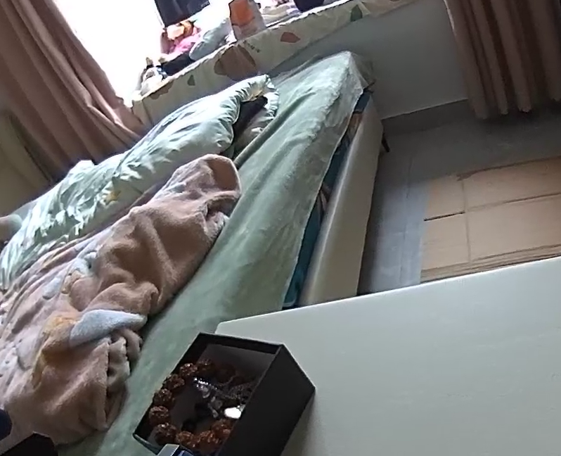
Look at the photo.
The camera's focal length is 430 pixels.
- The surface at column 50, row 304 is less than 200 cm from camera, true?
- yes
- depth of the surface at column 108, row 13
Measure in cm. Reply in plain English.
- From where the picture was taken, the surface at column 108, row 13 is about 214.5 cm away.
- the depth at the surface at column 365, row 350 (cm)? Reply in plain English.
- The z-distance from the camera to the surface at column 365, row 350 is 35.0 cm.
